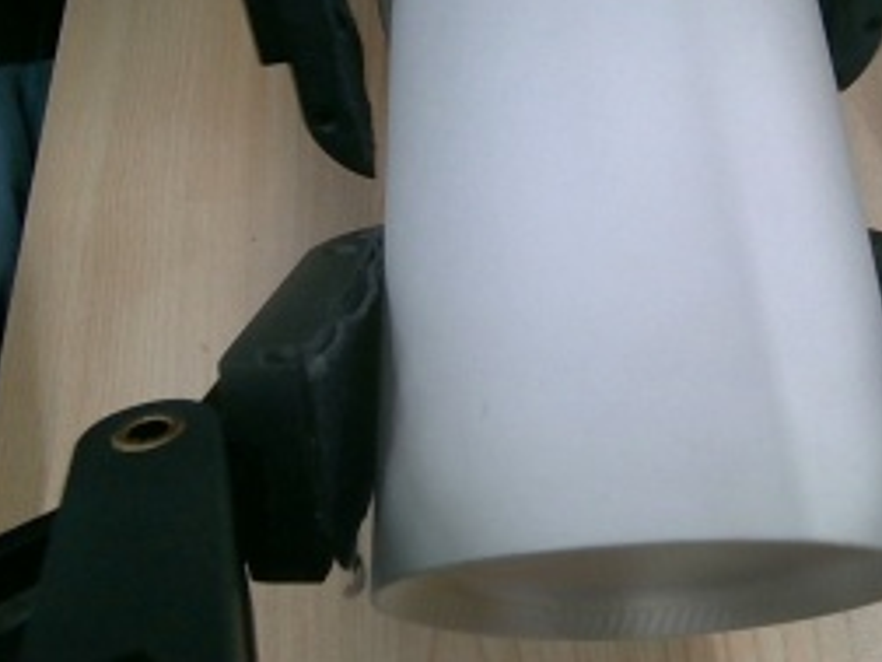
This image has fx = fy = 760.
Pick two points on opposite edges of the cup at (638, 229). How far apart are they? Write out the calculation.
Physical size: about 5.0 cm
Edge pixels: (386, 229), (866, 229)
Apparent size = 866 - 386 = 480 px
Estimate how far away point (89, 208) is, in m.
0.236
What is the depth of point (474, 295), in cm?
6.9
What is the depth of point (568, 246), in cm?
6.7
